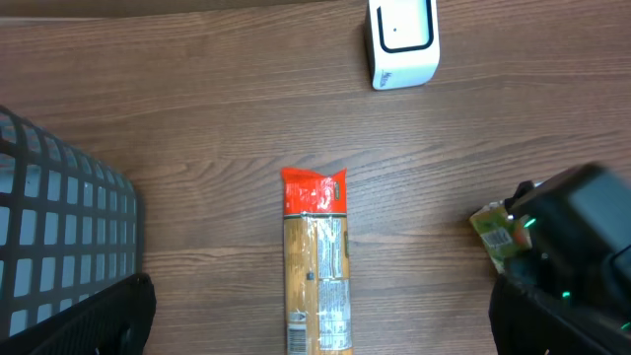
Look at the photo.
fingertip-to-green packet lateral offset (cm): right by 20.8
the green packet along-axis offset from the jaw tips (cm): 21.9
wrist-cam vertical offset from the gripper axis to the small white box scanner (cm): up by 7.5
